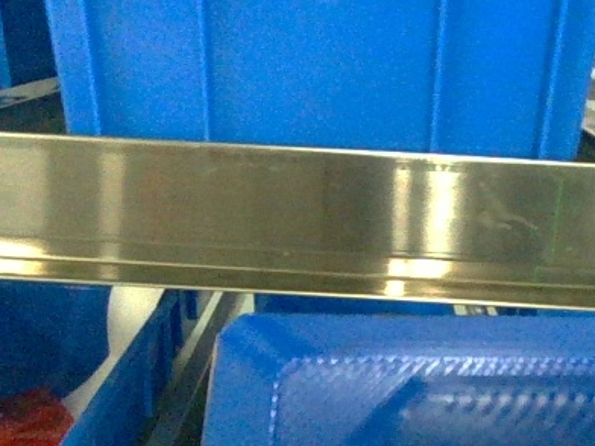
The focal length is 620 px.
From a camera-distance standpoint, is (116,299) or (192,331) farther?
(192,331)

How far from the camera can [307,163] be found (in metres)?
0.341

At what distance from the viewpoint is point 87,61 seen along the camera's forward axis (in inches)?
14.15

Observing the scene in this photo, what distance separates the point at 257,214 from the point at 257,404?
274mm

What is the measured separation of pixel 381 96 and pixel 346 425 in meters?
0.292

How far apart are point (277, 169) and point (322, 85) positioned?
2.18 inches

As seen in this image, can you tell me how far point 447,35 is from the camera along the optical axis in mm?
334

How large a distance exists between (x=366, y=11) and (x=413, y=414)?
29.7cm

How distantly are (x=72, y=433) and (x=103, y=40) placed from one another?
493 millimetres

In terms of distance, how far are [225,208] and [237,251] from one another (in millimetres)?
27

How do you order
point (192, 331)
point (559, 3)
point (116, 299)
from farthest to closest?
point (192, 331), point (116, 299), point (559, 3)

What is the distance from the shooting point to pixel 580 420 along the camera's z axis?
69mm

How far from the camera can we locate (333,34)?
0.340m

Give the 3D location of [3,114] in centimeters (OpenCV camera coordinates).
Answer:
(-20.3, -7.5, 45.6)

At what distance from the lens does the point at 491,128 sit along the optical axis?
35.5 cm

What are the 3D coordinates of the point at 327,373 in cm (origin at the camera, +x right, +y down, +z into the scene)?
(0.4, 2.2, 8.8)

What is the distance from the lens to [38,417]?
0.935 m

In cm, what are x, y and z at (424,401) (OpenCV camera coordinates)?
(1.5, 2.2, 7.3)

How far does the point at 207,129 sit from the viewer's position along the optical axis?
0.368 metres

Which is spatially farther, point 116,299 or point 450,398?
point 116,299

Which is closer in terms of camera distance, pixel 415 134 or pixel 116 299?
pixel 415 134

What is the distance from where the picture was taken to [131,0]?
347 mm

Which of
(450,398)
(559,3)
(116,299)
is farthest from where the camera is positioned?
(116,299)
